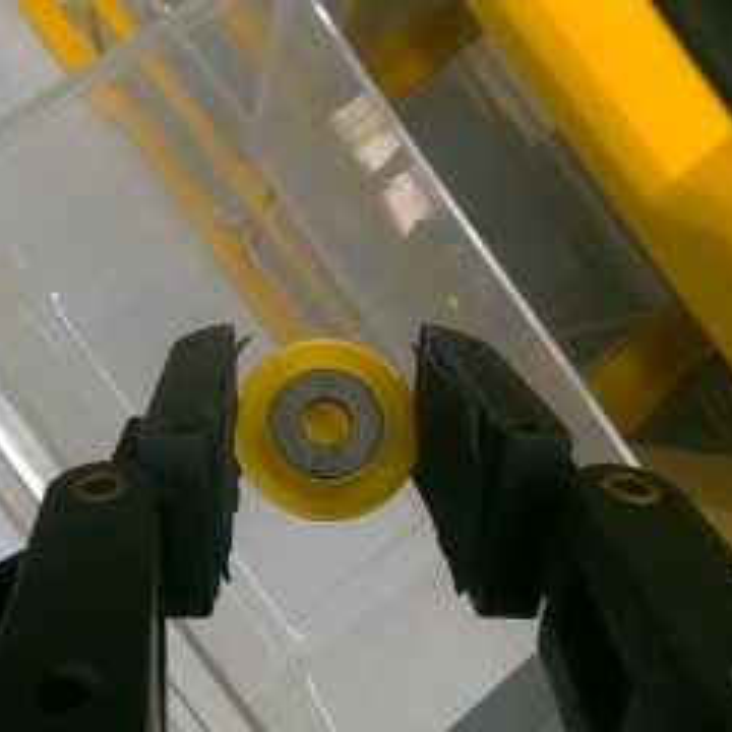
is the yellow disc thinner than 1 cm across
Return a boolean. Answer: false
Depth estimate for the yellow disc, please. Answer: roughly 9.1 cm
